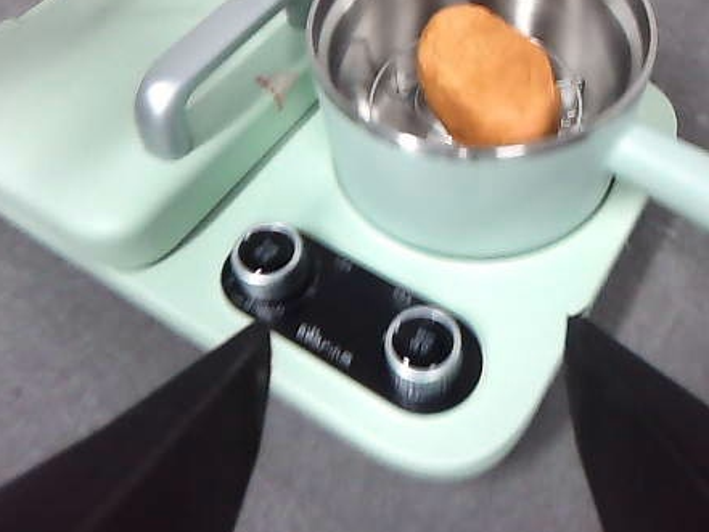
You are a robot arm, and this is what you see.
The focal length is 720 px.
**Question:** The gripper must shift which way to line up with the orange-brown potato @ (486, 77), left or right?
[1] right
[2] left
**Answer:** 1

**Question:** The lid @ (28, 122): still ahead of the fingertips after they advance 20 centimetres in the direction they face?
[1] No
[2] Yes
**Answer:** 2

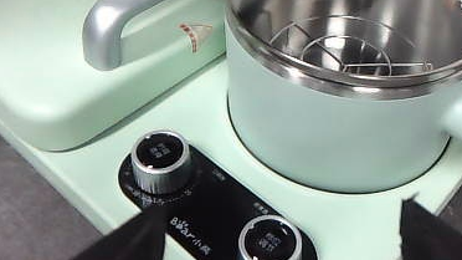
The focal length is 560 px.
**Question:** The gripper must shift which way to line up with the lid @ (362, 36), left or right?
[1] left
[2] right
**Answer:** 2

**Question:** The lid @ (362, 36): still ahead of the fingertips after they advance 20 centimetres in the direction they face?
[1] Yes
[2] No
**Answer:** 1

